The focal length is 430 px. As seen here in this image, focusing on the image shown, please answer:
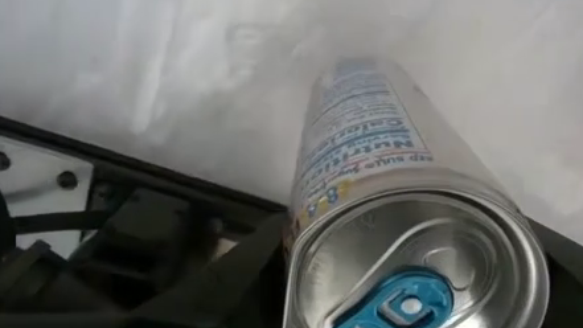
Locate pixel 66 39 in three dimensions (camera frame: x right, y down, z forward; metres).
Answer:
(-0.104, -0.059, 0.214)

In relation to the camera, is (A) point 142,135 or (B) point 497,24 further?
(A) point 142,135

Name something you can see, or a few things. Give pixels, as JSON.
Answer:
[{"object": "slim silver canned beverage", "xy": [376, 218]}]

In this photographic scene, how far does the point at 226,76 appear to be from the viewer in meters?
0.218

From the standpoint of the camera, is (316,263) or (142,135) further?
(142,135)

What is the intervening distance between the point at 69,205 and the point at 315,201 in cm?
18.1

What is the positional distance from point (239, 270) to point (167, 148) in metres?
0.169

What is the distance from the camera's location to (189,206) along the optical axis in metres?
0.219

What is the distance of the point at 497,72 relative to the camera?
0.212 meters

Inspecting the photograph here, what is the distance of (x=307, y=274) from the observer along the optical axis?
0.256 feet

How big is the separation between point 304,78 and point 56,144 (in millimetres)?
124

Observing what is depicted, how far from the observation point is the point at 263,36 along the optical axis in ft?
0.689

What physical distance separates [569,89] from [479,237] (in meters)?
0.193

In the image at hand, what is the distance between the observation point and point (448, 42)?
20.7 cm

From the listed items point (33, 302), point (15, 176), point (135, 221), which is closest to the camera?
point (33, 302)

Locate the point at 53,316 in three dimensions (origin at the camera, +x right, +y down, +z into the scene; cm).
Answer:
(-2.0, 1.3, 4.0)

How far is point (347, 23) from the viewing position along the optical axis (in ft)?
0.676

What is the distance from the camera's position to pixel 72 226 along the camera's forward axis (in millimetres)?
213
